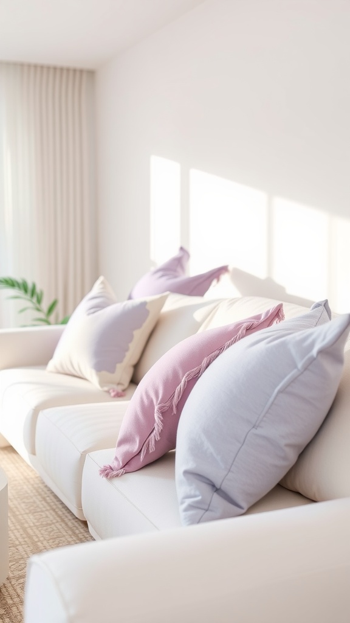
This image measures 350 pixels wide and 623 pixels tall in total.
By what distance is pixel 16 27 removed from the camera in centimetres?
385

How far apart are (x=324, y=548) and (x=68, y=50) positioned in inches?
160

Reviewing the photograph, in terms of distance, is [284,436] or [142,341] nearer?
[284,436]

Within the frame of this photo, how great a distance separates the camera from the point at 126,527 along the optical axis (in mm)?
1585

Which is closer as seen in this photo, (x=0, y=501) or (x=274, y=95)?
(x=0, y=501)

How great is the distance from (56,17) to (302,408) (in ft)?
10.2

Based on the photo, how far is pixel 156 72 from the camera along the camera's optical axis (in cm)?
398

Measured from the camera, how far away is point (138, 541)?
1.01 meters

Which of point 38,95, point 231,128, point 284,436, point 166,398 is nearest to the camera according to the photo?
point 284,436

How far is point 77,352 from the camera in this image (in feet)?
9.68

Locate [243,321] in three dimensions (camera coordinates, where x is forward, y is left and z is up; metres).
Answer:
(1.83, -0.20, -0.03)

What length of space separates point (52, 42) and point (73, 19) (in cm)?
52

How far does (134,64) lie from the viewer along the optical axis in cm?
425

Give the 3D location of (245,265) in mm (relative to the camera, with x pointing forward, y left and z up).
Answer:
(3236, -358, 232)

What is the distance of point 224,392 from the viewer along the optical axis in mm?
1421

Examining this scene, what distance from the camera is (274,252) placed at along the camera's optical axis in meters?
2.99

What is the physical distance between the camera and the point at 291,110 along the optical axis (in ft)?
9.10

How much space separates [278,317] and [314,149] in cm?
111

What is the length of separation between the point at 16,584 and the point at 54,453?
0.46 metres

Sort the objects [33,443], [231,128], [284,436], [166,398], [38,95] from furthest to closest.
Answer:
[38,95] > [231,128] > [33,443] > [166,398] > [284,436]

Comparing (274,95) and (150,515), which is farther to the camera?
(274,95)

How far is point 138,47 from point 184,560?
12.6 feet

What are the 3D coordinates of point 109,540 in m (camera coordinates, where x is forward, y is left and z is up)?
(1.03, 0.11, -0.37)
